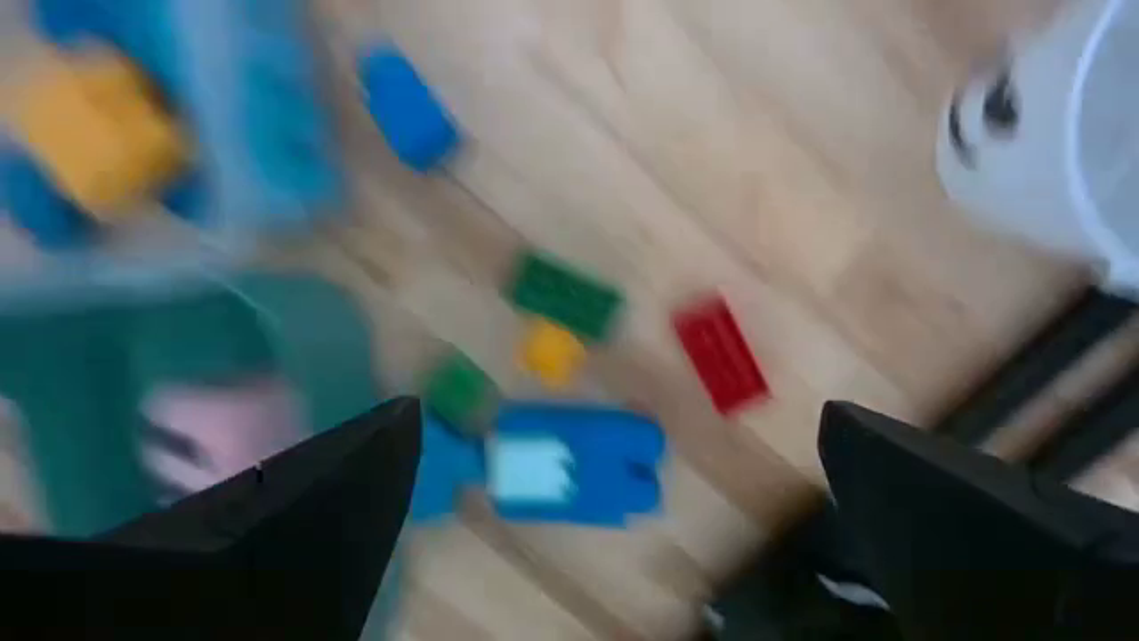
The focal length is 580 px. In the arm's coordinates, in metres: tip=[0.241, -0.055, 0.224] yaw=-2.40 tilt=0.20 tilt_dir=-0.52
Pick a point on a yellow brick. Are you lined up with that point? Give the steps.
Yellow brick: pixel (552, 357)
Where the gripper would land: (614, 291)
Gap right in the picture ≈ -0.036 m
Gap up in the picture ≈ -0.039 m
Picture right, in the arm's axes = (cos(yaw), sin(yaw)) = (cos(-2.40), sin(-2.40)) = (-0.737, -0.675)
Picture up, in the arm's axes = (-sin(yaw), cos(yaw)) = (0.675, -0.737)
Move = gap right × picture right + gap up × picture up = -0.036 × (-0.737, -0.675) + (-0.039) × (0.675, -0.737) = (0.000, 0.053) m
Goal = tip + move = (0.241, -0.055) + (0.000, 0.053) = (0.241, -0.002) m
Distance to move = √(0.000² + 0.053²) = 0.053 m
Lined up (within 0.02 m)? 0.053 ≥ 0.02, so no
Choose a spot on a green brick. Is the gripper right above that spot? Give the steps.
Green brick: pixel (556, 292)
Where the gripper would land: (614, 291)
Gap right in the picture ≈ -0.032 m
Gap up in the picture ≈ -0.001 m
Picture right, in the arm's axes = (cos(yaw), sin(yaw)) = (cos(-2.40), sin(-2.40)) = (-0.737, -0.675)
Picture up, in the arm's axes = (-sin(yaw), cos(yaw)) = (0.675, -0.737)
Move = gap right × picture right + gap up × picture up = -0.032 × (-0.737, -0.675) + (-0.001) × (0.675, -0.737) = (0.023, 0.022) m
Goal = tip + move = (0.241, -0.055) + (0.023, 0.022) = (0.264, -0.033) m
Distance to move = √(0.023² + 0.022²) = 0.032 m
Lined up (within 0.02 m)? 0.032 ≥ 0.02, so no
